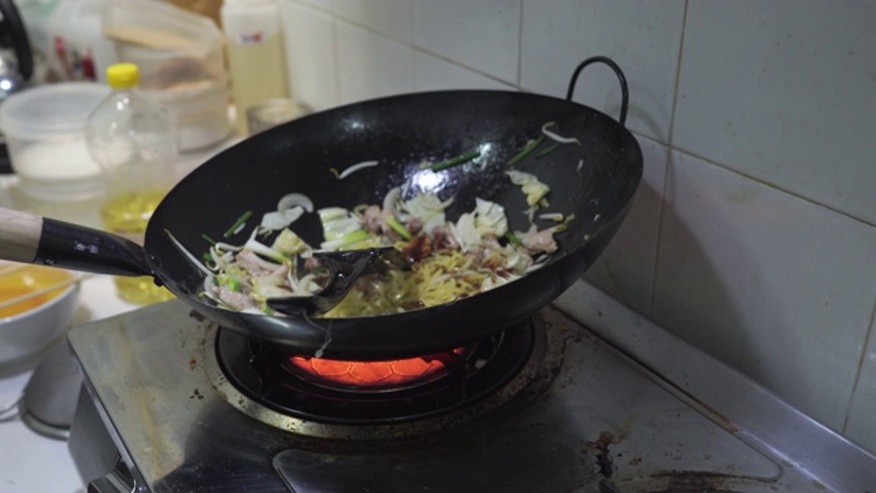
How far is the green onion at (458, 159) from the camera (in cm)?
95.3
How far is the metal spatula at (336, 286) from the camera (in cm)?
75.4
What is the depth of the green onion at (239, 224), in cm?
90.3
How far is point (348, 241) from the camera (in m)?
0.927
